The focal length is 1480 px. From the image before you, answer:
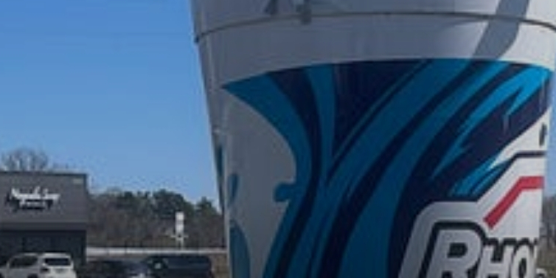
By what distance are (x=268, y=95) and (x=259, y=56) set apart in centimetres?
13

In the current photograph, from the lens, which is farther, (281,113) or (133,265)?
(133,265)

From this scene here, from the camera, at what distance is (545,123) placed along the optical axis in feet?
15.8

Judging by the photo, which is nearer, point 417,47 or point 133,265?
point 417,47

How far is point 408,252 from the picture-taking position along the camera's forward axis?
4.50 metres

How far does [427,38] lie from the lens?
4508 millimetres

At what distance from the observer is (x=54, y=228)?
66430 mm

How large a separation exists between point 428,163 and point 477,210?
216mm

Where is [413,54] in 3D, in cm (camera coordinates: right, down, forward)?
(41, -26, 450)

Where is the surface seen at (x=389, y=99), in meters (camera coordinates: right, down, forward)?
(0.34, -0.12, 4.52)

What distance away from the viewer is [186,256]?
64.8m

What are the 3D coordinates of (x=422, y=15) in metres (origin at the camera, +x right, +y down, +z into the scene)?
(0.44, -0.37, 4.50)

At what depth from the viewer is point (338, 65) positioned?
452 centimetres

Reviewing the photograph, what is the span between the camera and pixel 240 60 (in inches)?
186

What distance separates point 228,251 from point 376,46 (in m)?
0.89

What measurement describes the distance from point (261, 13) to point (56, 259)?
2211 inches

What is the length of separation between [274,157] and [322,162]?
0.58 ft

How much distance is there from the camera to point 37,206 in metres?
65.7

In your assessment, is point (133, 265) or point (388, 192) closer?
point (388, 192)

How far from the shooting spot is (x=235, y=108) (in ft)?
15.6

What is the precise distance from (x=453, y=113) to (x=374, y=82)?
267 millimetres
